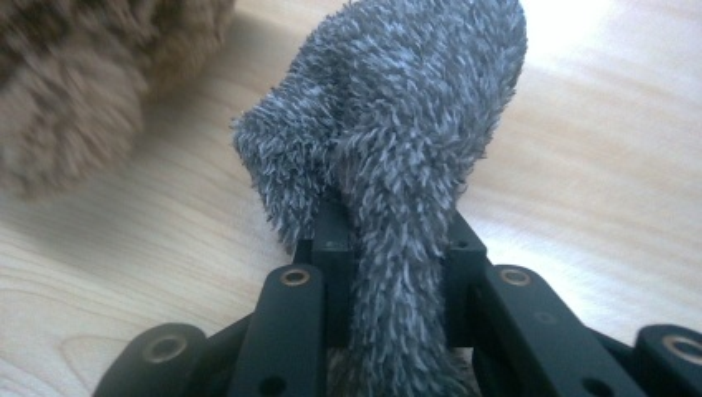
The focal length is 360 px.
Input: Report the depth value at the grey cloth at (398, 166). [centimetres]
Output: 7.9 cm
Input: How far is the surface at (168, 285) away from the surface at (431, 153)? [centimetres]
Output: 11.8 cm
Input: Looking from the camera, how much further away is the surface at (95, 32) than the surface at (431, 153)? [centimetres]
Output: 3.5 cm
